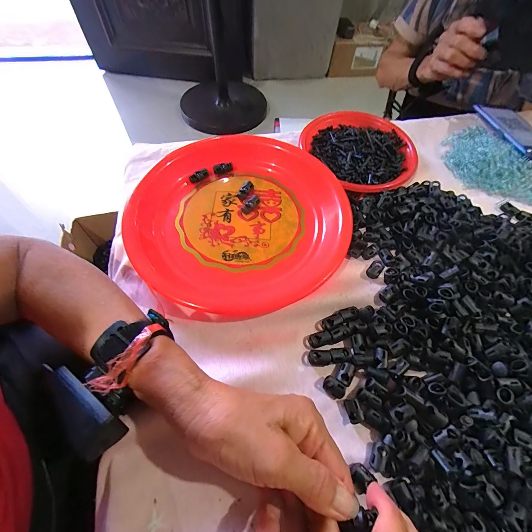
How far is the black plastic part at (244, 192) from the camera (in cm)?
35.5
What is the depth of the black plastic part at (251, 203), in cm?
34.7
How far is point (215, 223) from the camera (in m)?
0.323
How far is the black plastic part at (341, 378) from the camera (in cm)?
25.2
